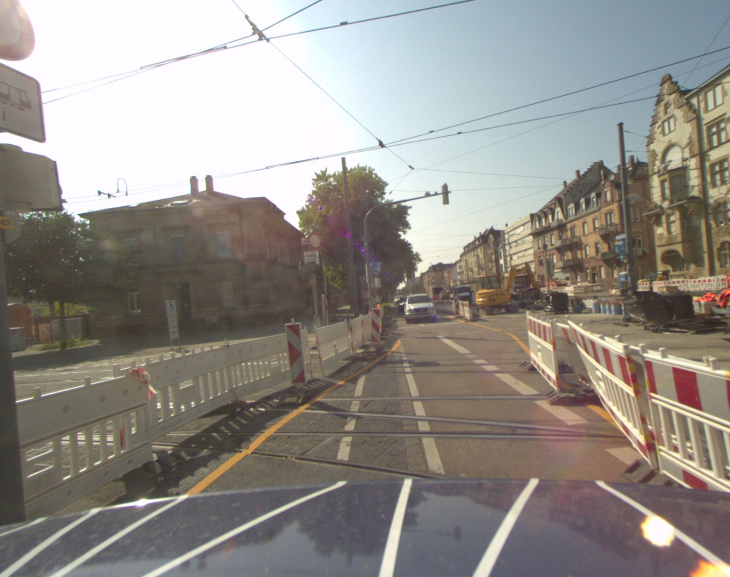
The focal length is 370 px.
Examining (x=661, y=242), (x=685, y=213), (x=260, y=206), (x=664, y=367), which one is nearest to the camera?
(x=664, y=367)

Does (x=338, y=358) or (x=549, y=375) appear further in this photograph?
(x=338, y=358)

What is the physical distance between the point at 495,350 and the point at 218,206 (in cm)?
2605

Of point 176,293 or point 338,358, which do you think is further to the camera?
point 176,293

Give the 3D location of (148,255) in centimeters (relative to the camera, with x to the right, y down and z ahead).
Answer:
(-1672, -255, 3169)

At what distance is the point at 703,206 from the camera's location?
31.4 metres

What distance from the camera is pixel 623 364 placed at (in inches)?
304

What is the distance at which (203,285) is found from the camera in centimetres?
3120

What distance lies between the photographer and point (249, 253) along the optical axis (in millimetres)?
31052

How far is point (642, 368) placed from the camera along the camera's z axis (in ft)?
23.5

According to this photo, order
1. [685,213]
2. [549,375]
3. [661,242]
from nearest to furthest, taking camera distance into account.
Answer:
[549,375], [685,213], [661,242]

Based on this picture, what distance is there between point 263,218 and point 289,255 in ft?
29.4

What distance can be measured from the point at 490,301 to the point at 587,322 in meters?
6.53

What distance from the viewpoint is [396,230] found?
42.5 m

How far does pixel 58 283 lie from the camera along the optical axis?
2396cm

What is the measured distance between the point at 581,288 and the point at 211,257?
43696 millimetres

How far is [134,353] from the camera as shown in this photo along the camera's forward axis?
65.9 ft

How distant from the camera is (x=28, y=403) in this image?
9.61 m

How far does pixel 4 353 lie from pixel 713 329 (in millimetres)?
36479

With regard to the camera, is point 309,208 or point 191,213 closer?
point 191,213

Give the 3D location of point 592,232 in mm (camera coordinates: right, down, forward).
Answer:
(33314, -8107, 50876)

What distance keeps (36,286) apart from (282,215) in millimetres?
21332

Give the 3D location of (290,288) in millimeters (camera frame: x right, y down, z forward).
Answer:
(-7256, 27, 39026)
